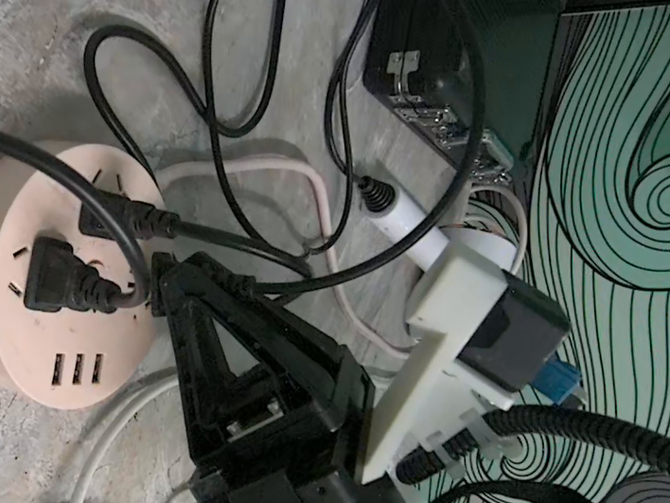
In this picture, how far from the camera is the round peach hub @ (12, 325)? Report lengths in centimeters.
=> 22.1 cm.
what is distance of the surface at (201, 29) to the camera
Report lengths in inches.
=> I'd estimate 13.6 in.
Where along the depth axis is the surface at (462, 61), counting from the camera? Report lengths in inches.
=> Close to 20.4 in.
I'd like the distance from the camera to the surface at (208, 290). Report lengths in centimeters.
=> The depth is 26.8 cm.
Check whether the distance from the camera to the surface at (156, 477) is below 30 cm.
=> no
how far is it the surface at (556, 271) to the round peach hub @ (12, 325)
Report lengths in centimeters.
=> Looks like 71.8 cm.
